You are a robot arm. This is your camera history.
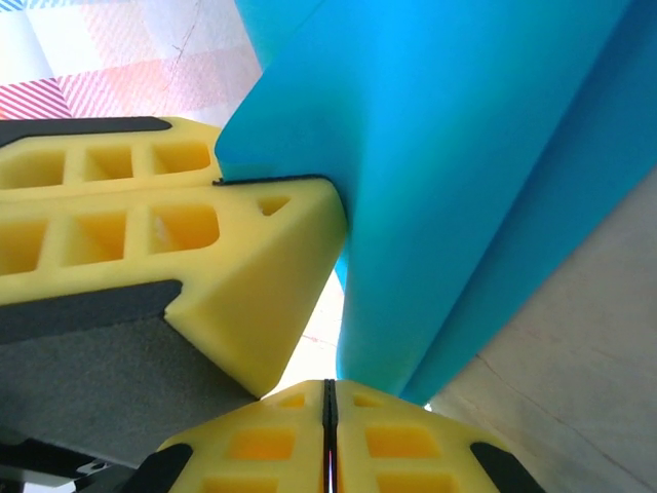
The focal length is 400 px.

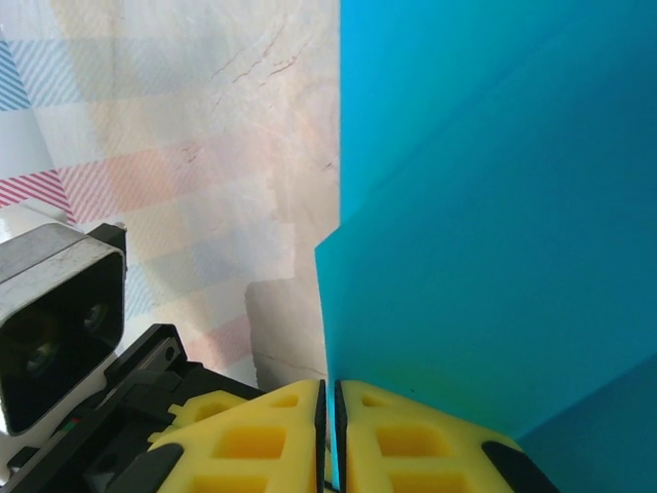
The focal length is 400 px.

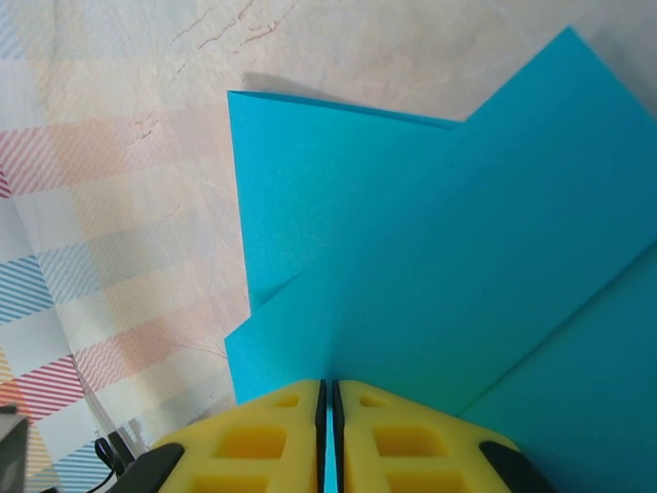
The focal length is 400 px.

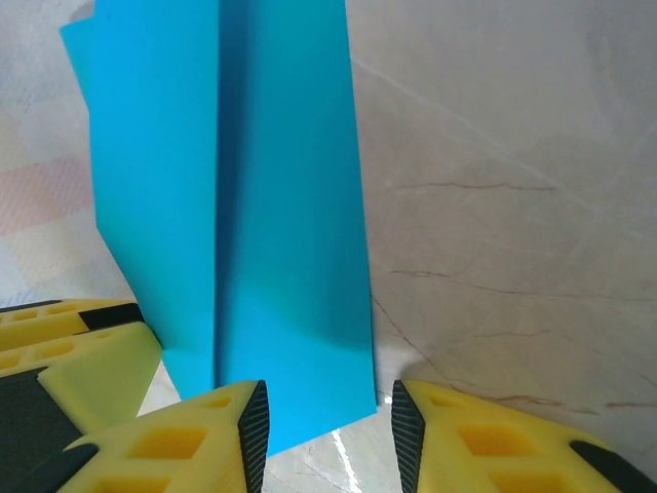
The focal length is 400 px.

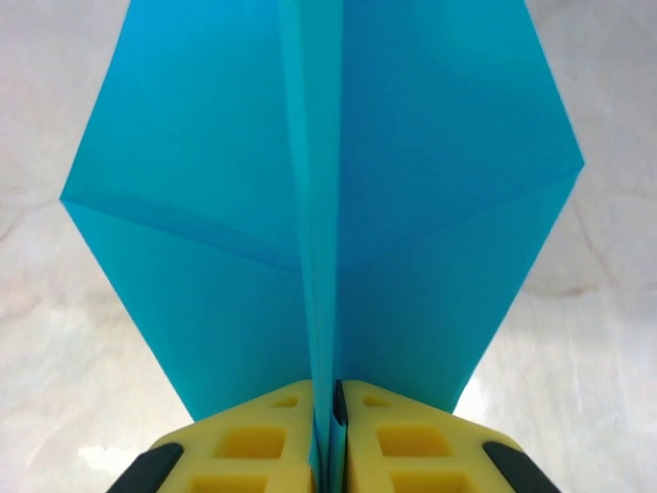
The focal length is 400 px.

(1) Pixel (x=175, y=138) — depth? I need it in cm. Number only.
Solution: 7.7
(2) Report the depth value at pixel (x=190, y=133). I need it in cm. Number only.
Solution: 7.7
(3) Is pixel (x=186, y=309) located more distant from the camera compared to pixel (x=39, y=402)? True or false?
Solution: False
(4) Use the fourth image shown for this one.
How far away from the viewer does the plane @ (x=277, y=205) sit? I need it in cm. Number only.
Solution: 9.0
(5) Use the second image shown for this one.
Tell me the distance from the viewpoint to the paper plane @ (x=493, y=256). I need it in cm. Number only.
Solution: 5.8
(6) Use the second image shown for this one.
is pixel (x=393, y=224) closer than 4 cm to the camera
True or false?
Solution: False
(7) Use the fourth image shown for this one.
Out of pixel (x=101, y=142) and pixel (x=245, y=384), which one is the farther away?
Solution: pixel (x=101, y=142)
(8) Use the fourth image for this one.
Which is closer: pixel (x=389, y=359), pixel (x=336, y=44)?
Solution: pixel (x=336, y=44)
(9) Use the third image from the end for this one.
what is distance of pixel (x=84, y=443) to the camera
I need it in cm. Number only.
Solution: 68.6
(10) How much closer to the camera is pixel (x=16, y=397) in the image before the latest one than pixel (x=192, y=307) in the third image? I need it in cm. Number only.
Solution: 4.8
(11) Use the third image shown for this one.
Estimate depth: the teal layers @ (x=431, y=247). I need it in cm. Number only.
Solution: 5.9
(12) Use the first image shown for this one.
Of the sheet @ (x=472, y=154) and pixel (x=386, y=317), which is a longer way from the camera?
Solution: pixel (x=386, y=317)
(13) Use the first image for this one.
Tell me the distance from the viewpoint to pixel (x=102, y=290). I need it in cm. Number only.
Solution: 5.2
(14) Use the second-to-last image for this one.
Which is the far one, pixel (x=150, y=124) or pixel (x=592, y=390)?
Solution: pixel (x=150, y=124)
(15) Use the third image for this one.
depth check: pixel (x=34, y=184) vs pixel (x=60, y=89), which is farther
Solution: pixel (x=34, y=184)
